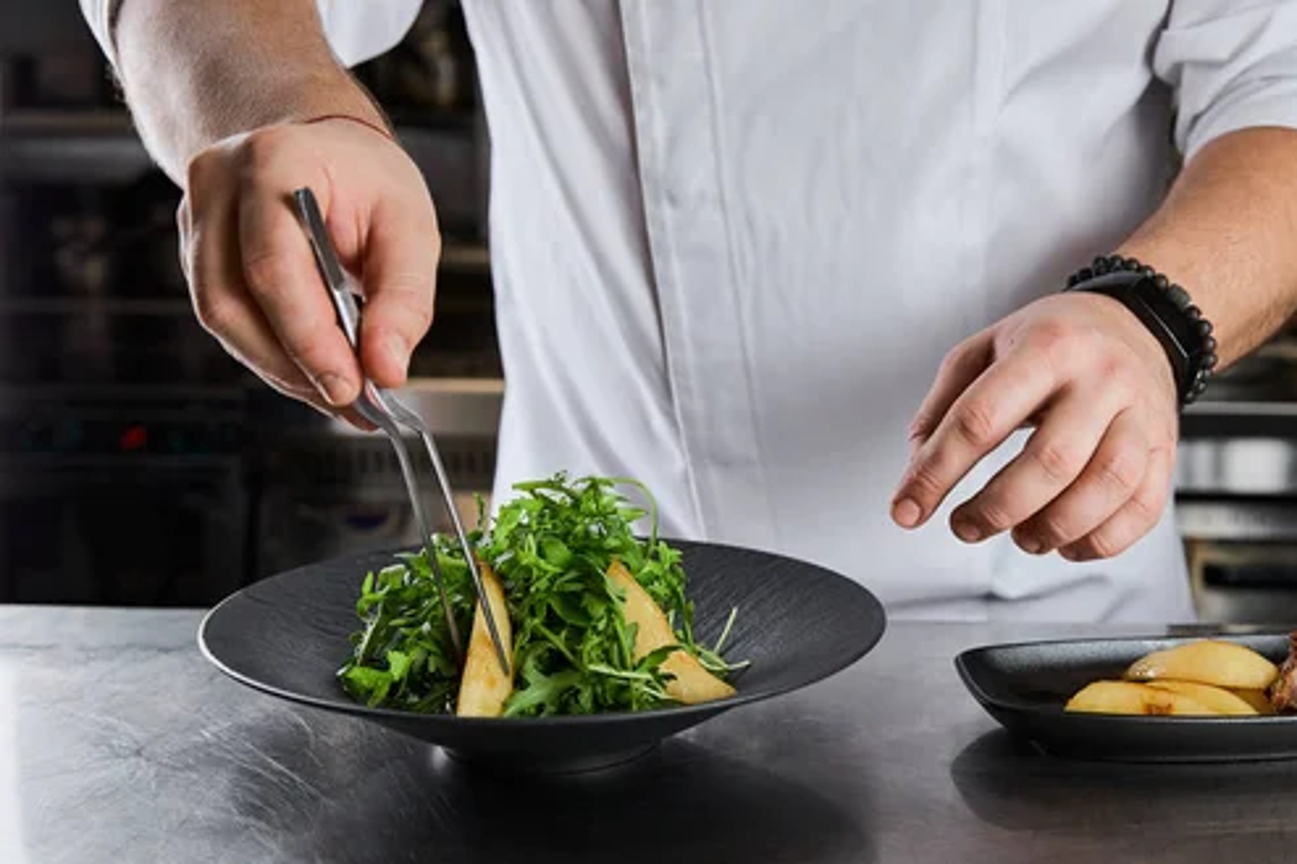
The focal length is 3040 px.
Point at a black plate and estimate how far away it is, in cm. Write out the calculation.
Location: (720, 579)
Opposite edges: (216, 663), (883, 631)
Size in the image = sqrt((883 - 216)^2 + (663 - 631)^2) = 668 px
True size: about 27.7 cm
Depth = focal length * true size / size in the image = 3040 * 27.7 / 668 = 126.1 cm
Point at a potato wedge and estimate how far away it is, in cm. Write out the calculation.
Location: (484, 657)
Opposite edges: (481, 715), (489, 565)
Size in the image = sqrt((489 - 481)^2 + (715 - 565)^2) = 150 px
True size: about 5.8 cm
Depth = focal length * true size / size in the image = 3040 * 5.8 / 150 = 117.5 cm
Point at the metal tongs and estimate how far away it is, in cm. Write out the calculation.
Location: (389, 426)
Opposite edges: (300, 190), (505, 673)
Size in the image = sqrt((505 - 300)^2 + (673 - 190)^2) = 525 px
True size: about 20.6 cm
Depth = focal length * true size / size in the image = 3040 * 20.6 / 525 = 119.3 cm
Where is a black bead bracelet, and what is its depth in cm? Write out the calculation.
Location: (1156, 316)
Opposite edges: (1098, 258), (1211, 374)
Size in the image = sqrt((1211 - 1098)^2 + (374 - 258)^2) = 162 px
True size: about 7.2 cm
Depth = focal length * true size / size in the image = 3040 * 7.2 / 162 = 135.1 cm
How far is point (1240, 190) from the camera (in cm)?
147.2
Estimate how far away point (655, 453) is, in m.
1.66
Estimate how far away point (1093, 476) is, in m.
1.24
